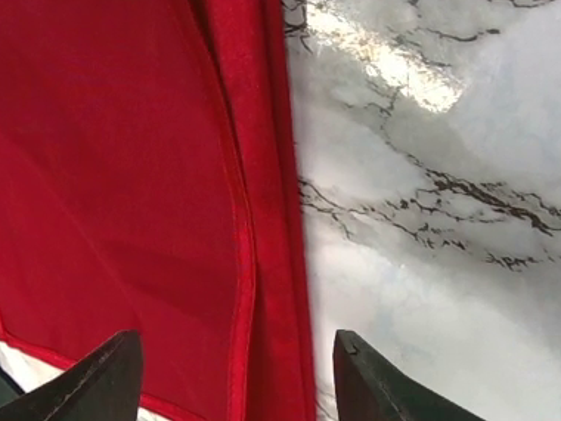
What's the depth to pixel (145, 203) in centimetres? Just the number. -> 22.6
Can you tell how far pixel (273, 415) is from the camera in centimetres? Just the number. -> 22.6
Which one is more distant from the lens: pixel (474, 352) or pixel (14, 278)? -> pixel (14, 278)
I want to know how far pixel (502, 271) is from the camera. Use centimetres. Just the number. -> 15.7
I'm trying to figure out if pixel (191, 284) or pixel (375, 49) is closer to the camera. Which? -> pixel (375, 49)
